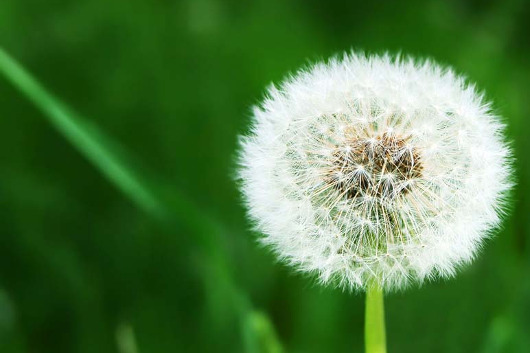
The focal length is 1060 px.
Prompt: Confirm or deny: the spherical seed ball is wider than 8 centimetres.
Response: no

Prompt: longest dimension the seed head center at (374, 167)
Response: It comes to about 1.5 centimetres.

Prompt: The seed head center at (374, 167) is how far from the camera?
Response: I'd say 17.1 centimetres.

Prompt: Guess how far the spherical seed ball is from the lens.
Response: Somewhere near 17.0 centimetres.

